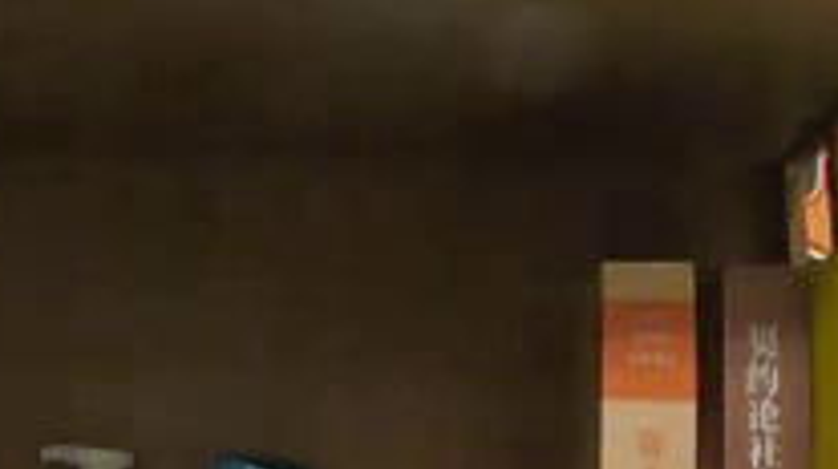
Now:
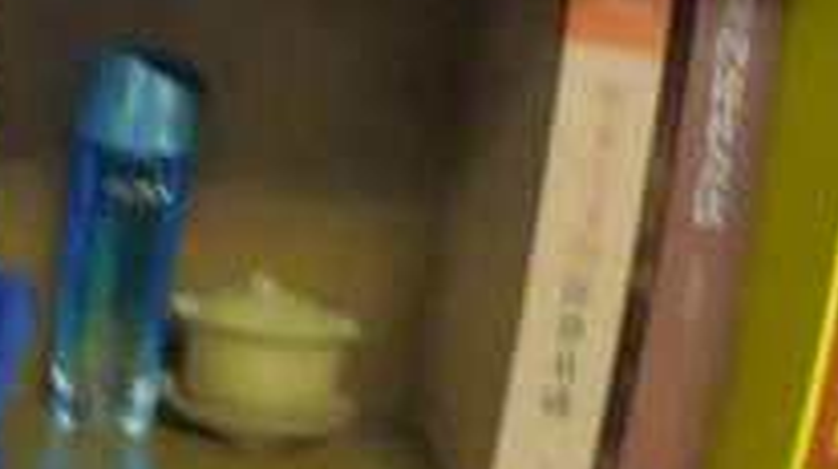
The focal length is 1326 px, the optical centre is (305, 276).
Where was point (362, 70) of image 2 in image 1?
[463, 454]
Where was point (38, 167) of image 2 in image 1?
out of view
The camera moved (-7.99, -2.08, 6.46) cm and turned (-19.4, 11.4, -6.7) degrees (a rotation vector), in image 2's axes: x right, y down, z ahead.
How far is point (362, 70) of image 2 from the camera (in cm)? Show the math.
Match in image 1: (463, 454)
Lens distortion: too large to triangulate
Depth ≈ 66.3 cm
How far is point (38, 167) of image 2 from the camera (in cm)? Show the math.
Match in image 1: out of view, so can't triangulate
Depth ≈ 64.2 cm
